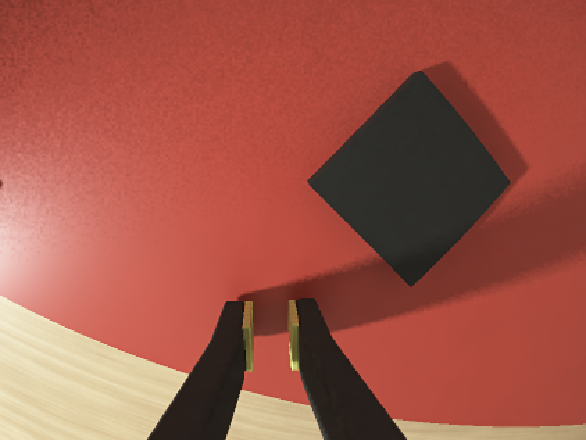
The camera is separated from the tile at 411,178 by 12 centimetres.
Depth-wise, of point 29,435 and point 390,218, the nearer is point 390,218.
From where the picture was taken, point 504,186 is about 12 centimetres away.
Relative to the camera, point 177,331 sits at a depth of 14 centimetres.
